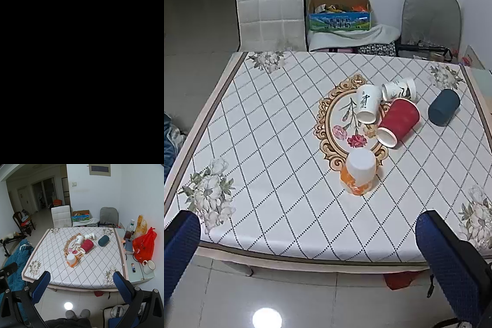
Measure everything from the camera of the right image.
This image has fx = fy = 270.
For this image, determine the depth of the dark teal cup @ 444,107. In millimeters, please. around 688 millimeters
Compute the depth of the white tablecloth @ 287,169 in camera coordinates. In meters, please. around 0.645 meters
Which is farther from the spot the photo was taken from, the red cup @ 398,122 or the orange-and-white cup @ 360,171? the red cup
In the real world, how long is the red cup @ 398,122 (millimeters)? around 136 millimeters
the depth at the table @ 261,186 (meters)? around 0.613 meters
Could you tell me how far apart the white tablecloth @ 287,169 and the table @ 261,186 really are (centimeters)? around 7.8 centimeters
